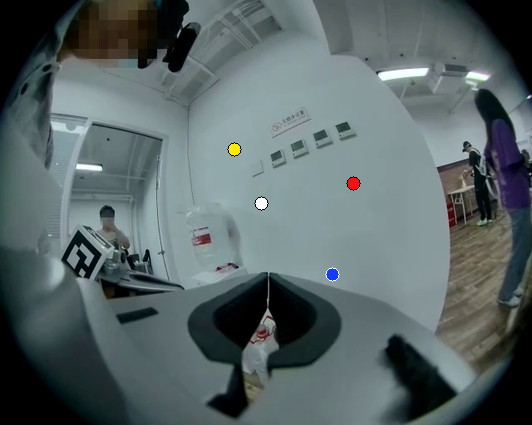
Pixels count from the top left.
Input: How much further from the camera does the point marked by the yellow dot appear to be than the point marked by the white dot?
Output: How much farther the point marked by the yellow dot is than the point marked by the white dot from the camera: 117 mm.
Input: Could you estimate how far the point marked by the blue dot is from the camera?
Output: The z-distance from the camera to the point marked by the blue dot is 563 mm.
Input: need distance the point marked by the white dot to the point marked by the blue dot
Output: As the crow flies, the point marked by the white dot to the point marked by the blue dot is 564 mm.
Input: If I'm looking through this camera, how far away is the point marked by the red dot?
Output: Seen from the camera, the point marked by the red dot lies at a depth of 518 mm.
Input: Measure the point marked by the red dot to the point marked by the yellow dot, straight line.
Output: Measured in 3D, the distance from the point marked by the red dot to the point marked by the yellow dot is 824 mm.
